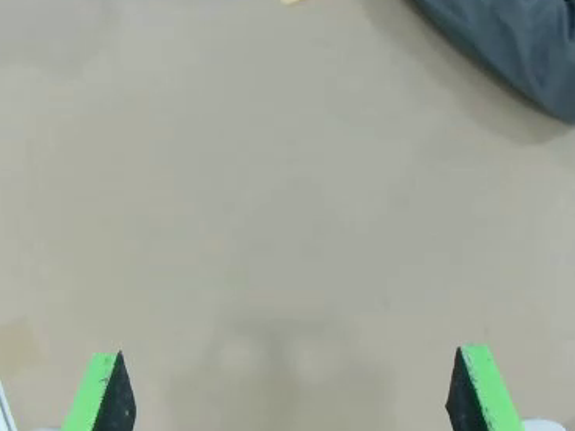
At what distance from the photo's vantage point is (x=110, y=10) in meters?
0.510

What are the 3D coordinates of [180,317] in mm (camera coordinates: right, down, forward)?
(-84, 80, 438)

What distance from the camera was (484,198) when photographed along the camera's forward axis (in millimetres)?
474

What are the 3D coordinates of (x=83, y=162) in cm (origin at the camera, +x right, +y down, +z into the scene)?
(-17.6, -4.5, 46.9)

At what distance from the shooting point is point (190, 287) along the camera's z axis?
1.458 feet

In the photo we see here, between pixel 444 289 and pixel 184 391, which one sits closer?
pixel 184 391

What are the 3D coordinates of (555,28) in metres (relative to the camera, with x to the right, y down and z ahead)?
(0.229, -0.159, 0.431)

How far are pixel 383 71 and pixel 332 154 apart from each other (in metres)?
0.096

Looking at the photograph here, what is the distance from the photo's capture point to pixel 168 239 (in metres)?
0.454

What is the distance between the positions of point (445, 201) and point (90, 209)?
30.0 cm

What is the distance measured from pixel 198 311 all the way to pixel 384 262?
154 millimetres

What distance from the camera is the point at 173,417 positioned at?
417mm

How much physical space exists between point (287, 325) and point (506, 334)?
183 mm

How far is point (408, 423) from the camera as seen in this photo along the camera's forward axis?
1.385 ft

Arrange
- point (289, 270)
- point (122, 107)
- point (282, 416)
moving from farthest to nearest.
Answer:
point (122, 107) > point (289, 270) > point (282, 416)

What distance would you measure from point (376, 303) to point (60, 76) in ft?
1.143

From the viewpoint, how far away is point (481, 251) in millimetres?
461

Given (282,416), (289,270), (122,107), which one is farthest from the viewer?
(122,107)

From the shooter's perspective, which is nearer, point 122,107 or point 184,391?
point 184,391

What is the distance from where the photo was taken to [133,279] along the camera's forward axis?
444 mm

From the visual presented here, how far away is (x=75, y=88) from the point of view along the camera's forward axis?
48.7 cm

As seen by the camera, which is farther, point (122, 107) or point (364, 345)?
point (122, 107)

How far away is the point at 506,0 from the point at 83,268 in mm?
422
